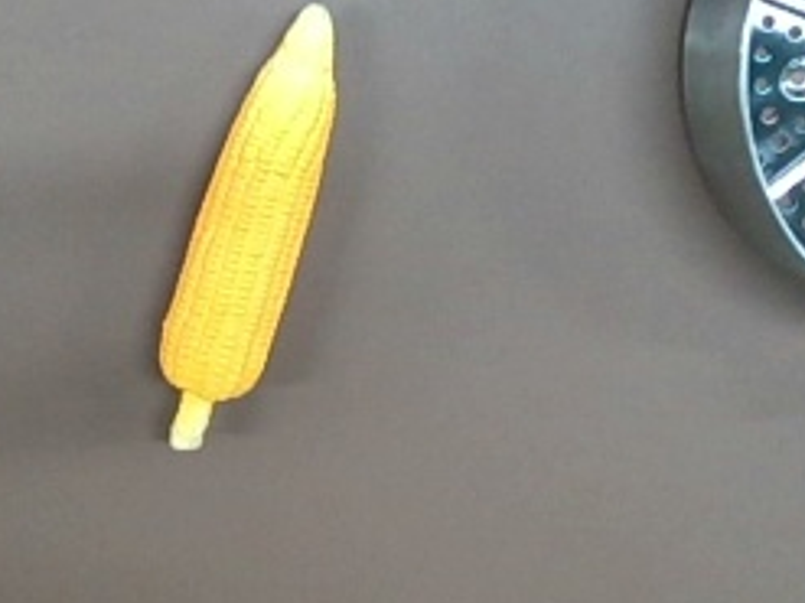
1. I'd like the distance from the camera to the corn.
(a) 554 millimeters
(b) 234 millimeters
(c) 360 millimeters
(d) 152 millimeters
(a) 554 millimeters
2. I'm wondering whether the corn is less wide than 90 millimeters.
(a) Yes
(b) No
(a) Yes
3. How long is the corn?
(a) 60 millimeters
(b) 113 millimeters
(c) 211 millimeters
(c) 211 millimeters
